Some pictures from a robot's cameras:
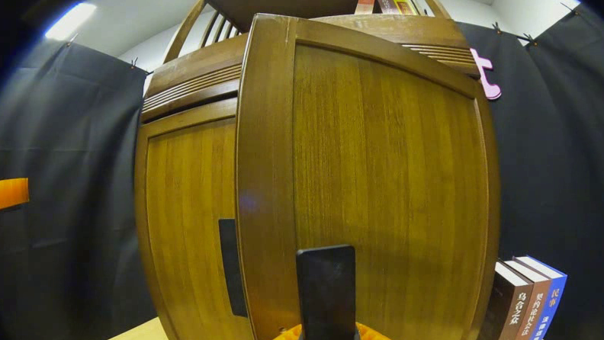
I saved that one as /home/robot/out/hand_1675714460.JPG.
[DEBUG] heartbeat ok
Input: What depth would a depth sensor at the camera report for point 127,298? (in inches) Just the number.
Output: 28.4
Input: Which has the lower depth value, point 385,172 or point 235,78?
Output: point 385,172
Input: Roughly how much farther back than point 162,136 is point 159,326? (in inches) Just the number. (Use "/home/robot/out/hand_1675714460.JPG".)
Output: 7.3
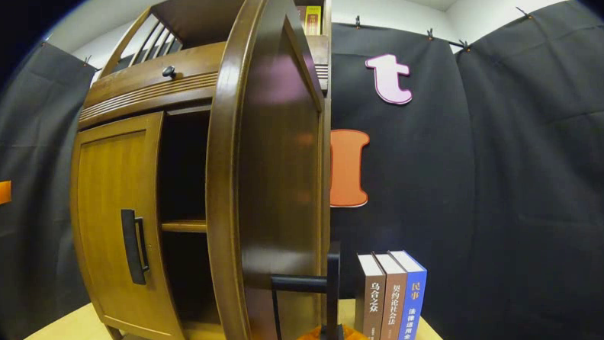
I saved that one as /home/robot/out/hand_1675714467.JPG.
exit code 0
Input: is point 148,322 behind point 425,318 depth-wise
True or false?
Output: False
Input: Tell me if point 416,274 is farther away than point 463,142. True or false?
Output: False
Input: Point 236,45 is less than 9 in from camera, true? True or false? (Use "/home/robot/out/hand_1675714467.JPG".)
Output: True
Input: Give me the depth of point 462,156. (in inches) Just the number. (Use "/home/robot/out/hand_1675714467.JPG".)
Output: 35.7
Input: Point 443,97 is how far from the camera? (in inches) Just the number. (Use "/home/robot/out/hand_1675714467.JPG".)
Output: 37.8
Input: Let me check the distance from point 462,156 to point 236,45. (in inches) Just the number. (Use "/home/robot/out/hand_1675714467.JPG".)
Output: 42.3
